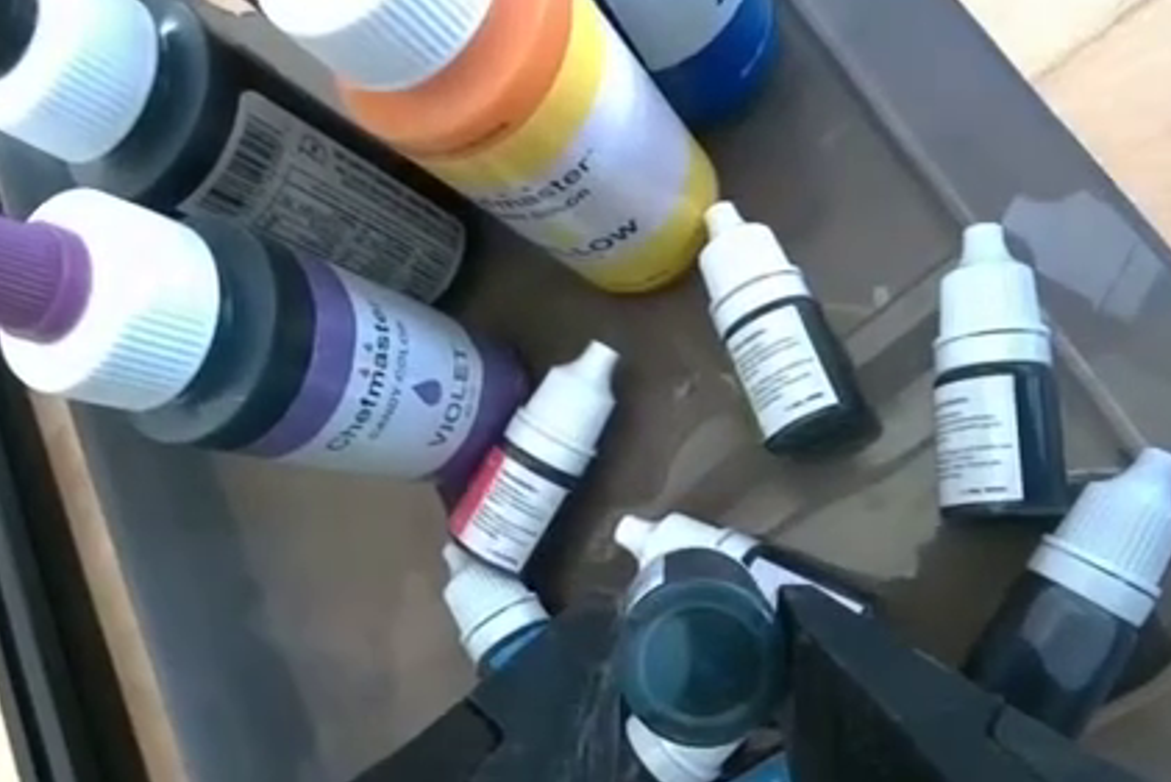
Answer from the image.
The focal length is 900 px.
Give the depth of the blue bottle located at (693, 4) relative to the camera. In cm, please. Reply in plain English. The distance from the camera to the blue bottle located at (693, 4) is 15.6cm.
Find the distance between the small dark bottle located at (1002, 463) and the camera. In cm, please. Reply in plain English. Looking through the camera, the small dark bottle located at (1002, 463) is about 14.0cm away.
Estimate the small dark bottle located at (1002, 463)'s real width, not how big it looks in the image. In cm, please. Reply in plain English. In reality, the small dark bottle located at (1002, 463) is 1.7cm wide.
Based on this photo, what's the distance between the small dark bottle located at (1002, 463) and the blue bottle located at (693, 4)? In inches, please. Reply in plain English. Taking depth into account, the small dark bottle located at (1002, 463) and the blue bottle located at (693, 4) are 3.7in apart.
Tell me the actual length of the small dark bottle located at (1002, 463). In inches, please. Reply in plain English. The maximum extent of the small dark bottle located at (1002, 463) is roughly 1.9in.
